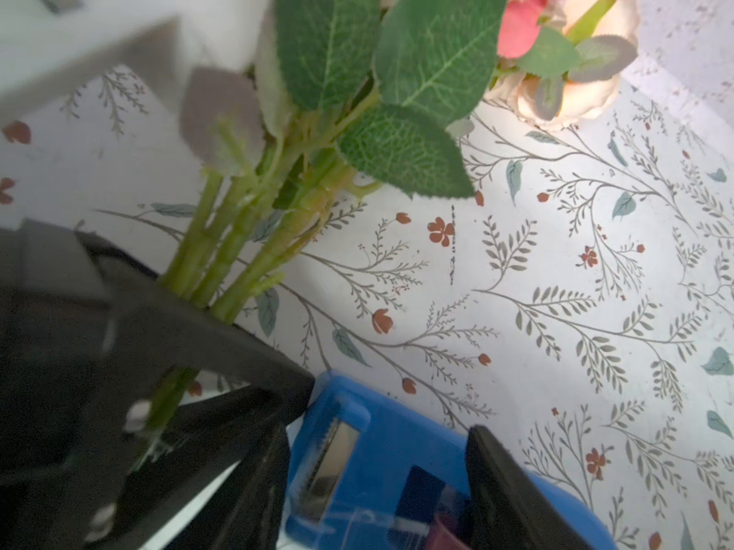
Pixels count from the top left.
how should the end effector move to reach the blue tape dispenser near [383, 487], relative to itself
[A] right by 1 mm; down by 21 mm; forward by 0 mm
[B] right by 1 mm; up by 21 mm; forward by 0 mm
A
